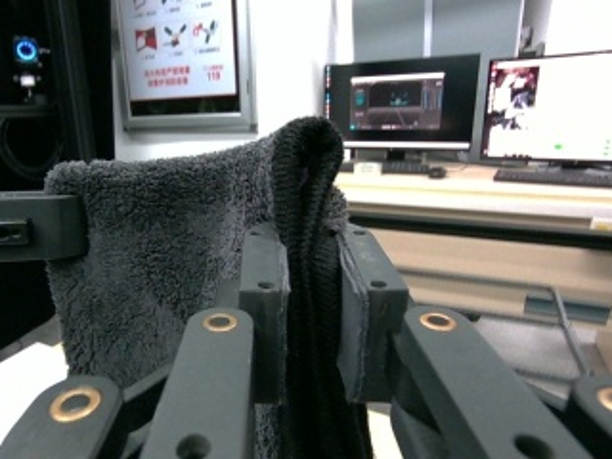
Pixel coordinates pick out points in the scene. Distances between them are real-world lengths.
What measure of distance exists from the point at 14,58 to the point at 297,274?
5.566 ft

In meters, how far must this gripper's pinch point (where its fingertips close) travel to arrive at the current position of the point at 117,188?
0.083

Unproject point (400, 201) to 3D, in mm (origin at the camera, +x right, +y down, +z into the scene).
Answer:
(305, -90, 1388)

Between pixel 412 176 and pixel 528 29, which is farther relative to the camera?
pixel 528 29

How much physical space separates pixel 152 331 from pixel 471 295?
143.9 centimetres

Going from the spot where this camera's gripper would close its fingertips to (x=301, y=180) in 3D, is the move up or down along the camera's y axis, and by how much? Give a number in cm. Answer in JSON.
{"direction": "up", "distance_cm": 1.9}

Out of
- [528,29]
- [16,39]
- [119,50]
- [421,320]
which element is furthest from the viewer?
[528,29]

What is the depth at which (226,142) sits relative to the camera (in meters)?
1.597

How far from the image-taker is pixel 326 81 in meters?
1.845

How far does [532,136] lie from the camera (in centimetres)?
155.6

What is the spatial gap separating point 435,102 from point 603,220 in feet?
2.435

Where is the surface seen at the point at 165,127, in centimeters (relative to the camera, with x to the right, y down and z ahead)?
(-58.3, -42.4, 167.6)

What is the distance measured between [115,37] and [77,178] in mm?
1794

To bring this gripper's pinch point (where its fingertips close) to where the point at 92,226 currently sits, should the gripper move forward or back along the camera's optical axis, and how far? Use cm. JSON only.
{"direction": "forward", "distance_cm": 4.2}

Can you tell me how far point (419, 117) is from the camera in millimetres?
1734

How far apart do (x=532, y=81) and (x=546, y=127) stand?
16.6cm

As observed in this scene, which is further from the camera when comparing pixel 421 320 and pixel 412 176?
pixel 412 176

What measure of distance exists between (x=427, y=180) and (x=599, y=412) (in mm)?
1515

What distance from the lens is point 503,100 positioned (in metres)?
1.567

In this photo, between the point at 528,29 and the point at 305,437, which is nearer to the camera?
the point at 305,437

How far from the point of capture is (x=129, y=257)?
15.4 centimetres

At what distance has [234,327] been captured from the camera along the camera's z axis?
6.7 centimetres

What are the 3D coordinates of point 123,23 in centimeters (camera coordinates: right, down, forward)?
(-73.3, -82.6, 160.0)

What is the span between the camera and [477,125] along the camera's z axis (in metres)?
1.659

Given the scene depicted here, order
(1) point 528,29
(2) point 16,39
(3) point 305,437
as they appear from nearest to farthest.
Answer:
(3) point 305,437 → (2) point 16,39 → (1) point 528,29

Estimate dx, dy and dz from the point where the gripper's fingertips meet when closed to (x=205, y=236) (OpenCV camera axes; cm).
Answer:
(-3.4, -0.4, 3.2)

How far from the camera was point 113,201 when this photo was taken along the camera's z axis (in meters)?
0.152
